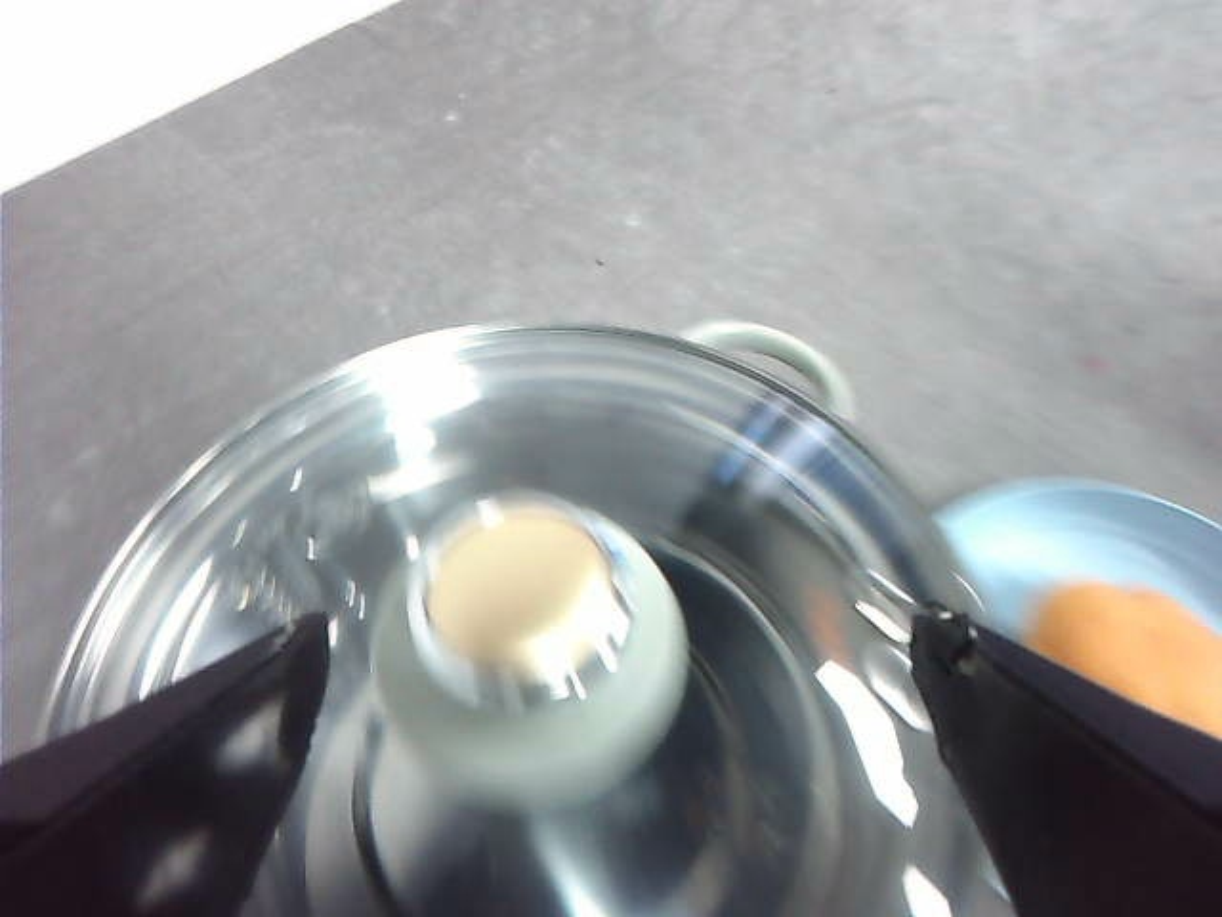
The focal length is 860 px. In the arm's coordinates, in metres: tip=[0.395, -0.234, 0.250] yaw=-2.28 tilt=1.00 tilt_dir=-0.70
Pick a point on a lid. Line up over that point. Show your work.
Lid: at (613, 574)
Where the gripper would land: (631, 871)
Error right in the picture ≈ -0.002 m
Error up in the picture ≈ 0.034 m
Picture right, in the arm's axes = (cos(yaw), sin(yaw)) = (cos(-2.28), sin(-2.28)) = (-0.651, -0.759)
Picture up, in the arm's axes = (-sin(yaw), cos(yaw)) = (0.759, -0.651)
Move = error right × picture right + error up × picture up = -0.002 × (-0.651, -0.759) + 0.034 × (0.759, -0.651) = (0.027, -0.021) m
Goal = tip + move = (0.395, -0.234) + (0.027, -0.021) = (0.422, -0.255) m
Distance to move = √(0.027² + (-0.021)²) = 0.034 m
Lined up before moving (within 0.02 m)? 0.034 ≥ 0.02, so no
